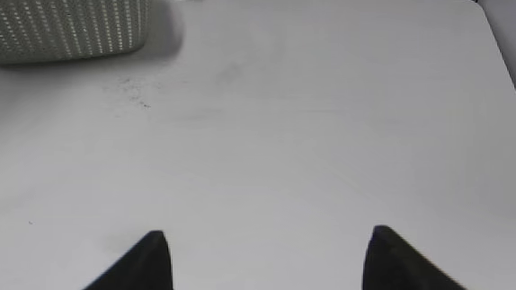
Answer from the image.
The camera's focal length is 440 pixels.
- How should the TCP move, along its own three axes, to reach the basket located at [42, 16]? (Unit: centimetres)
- Left: 20.4 centimetres / up: 3.5 centimetres / forward: 34.1 centimetres.
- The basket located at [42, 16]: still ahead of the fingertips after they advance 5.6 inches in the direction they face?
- Yes.
